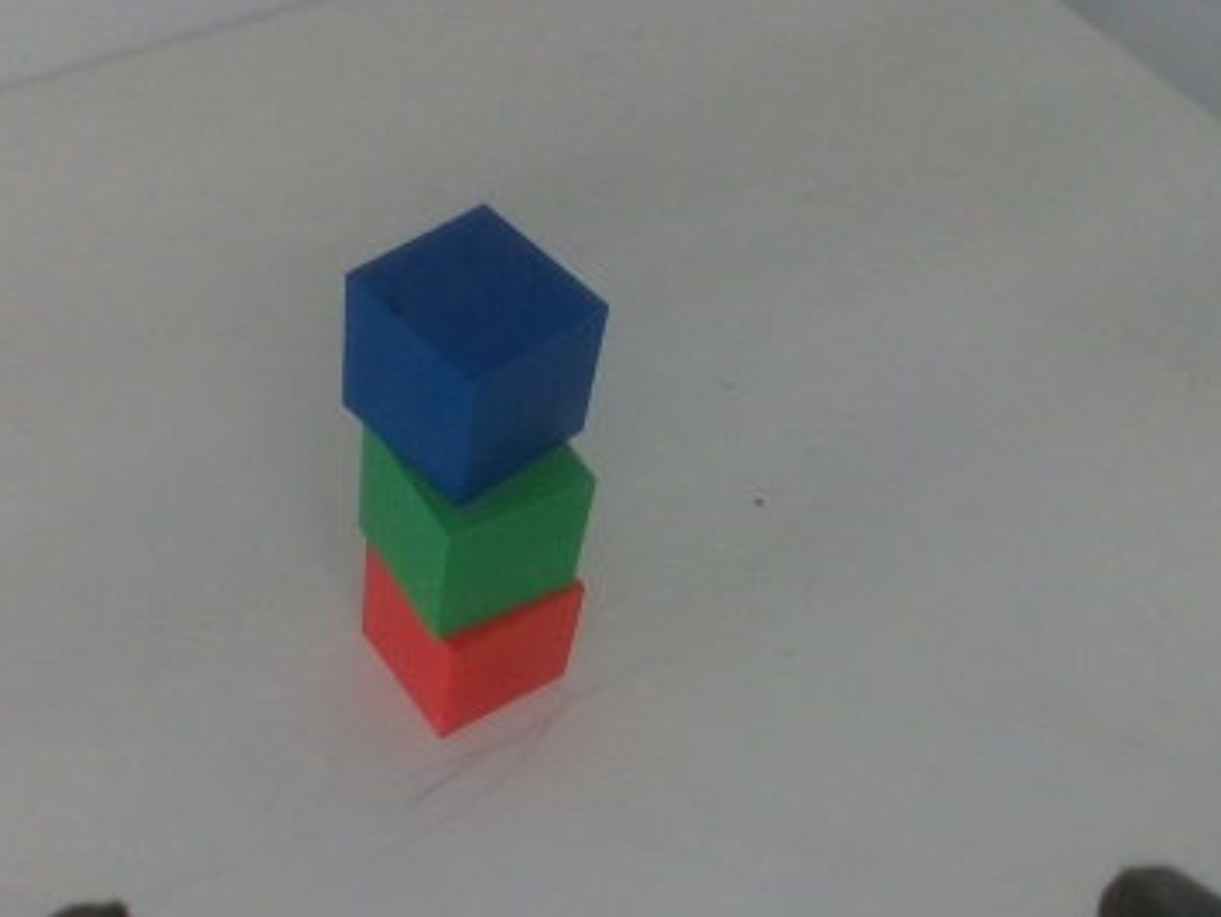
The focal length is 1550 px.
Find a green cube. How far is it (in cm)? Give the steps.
Position in the image: (480, 556)
Opposite edges: (364, 531), (579, 546)
Span in pixels = sqrt((579 - 364)^2 + (546 - 531)^2) = 216 px
Actual span: about 6.6 cm
Depth = focal length * actual span / span in pixels = 1550 * 6.6 / 216 = 47.4 cm
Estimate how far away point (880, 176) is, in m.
0.733
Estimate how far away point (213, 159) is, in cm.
69.5
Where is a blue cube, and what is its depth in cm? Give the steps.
Position in the image: (470, 316)
Opposite edges: (369, 263), (567, 437)
Span in pixels = sqrt((567 - 369)^2 + (437 - 263)^2) = 264 px
Actual span: about 7.4 cm
Depth = focal length * actual span / span in pixels = 1550 * 7.4 / 264 = 43.4 cm
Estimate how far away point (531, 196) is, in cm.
70.4
